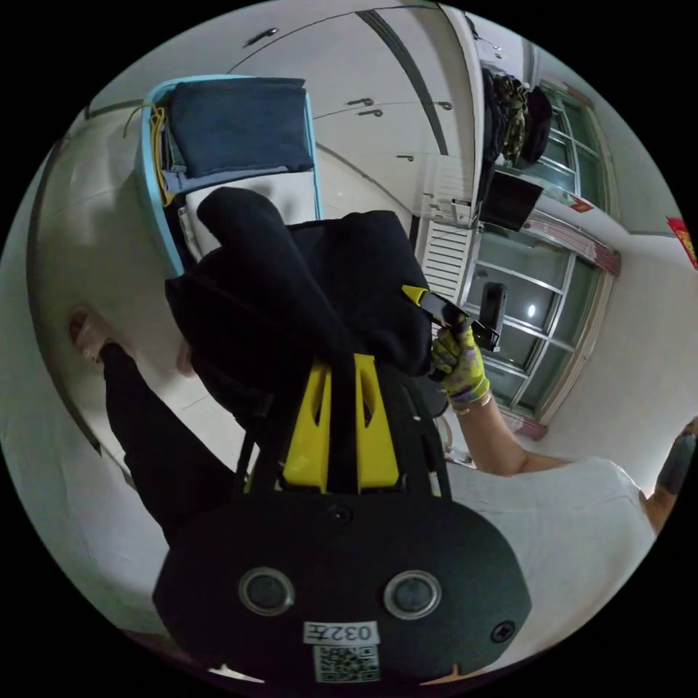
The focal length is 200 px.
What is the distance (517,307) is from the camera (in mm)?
2057

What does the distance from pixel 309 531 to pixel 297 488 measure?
0.79 inches

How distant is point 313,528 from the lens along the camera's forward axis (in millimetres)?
42

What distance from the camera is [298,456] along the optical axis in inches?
2.64

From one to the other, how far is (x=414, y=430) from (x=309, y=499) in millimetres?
48

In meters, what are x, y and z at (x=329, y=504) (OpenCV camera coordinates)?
(-0.006, 0.042, 0.048)

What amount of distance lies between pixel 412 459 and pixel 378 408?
27 millimetres

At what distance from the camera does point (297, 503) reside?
1.89 inches

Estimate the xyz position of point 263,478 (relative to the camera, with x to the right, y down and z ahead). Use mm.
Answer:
(-30, 41, 58)

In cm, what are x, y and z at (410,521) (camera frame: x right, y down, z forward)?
(1.6, 4.6, 4.4)

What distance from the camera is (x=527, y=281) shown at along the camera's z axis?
1.867 metres

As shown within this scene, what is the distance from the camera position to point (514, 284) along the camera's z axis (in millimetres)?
1974

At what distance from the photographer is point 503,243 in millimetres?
1878

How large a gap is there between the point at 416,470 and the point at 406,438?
13 millimetres

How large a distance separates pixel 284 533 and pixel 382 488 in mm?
35

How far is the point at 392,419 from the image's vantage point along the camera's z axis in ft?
0.268

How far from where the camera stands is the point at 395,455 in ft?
0.227
